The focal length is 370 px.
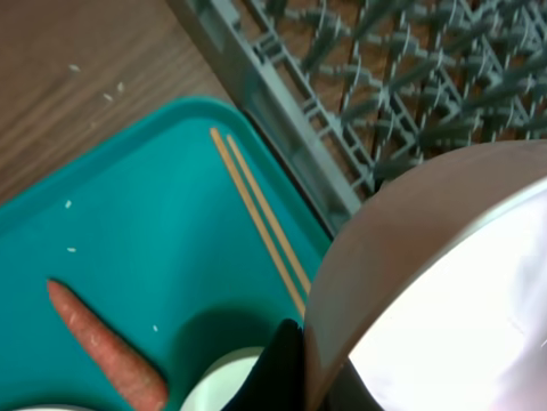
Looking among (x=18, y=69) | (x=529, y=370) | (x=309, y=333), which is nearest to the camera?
(x=309, y=333)

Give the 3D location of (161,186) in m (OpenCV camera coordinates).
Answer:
(-0.091, -0.015, 0.311)

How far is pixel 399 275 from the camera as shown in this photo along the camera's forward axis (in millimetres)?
58

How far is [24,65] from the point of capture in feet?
0.986

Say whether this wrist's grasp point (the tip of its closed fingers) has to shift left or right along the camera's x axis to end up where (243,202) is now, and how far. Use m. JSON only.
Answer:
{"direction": "left", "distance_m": 0.032}

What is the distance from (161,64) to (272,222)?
0.159 meters

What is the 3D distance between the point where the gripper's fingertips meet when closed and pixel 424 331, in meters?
0.038

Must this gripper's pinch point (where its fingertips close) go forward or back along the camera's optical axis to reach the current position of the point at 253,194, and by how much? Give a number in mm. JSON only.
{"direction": "forward", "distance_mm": 223}

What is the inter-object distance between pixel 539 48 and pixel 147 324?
0.436 m

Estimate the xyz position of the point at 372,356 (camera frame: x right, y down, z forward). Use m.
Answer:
(0.027, 0.042, 0.101)

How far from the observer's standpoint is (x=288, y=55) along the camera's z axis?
0.309 m

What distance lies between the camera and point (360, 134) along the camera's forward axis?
323 millimetres

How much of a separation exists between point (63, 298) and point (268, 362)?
0.278 metres

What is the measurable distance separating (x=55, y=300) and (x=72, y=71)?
0.178 m

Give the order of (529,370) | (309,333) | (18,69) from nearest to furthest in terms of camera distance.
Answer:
(309,333), (529,370), (18,69)

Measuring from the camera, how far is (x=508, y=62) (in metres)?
0.329

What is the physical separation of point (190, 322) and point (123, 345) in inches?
2.06

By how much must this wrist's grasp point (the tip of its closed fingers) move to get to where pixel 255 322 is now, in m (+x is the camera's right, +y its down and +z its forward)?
(-0.022, 0.067, 0.227)

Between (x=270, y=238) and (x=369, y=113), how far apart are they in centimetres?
13.9

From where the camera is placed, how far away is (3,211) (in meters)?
0.288

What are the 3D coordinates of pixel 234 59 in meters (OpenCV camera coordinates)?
(-0.026, -0.098, 0.254)

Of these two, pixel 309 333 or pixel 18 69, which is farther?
pixel 18 69

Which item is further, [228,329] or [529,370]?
[228,329]

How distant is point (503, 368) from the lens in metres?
0.108

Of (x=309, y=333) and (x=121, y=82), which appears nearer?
(x=309, y=333)

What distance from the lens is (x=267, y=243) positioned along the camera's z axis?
320 mm

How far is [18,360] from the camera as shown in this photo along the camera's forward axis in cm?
30.1
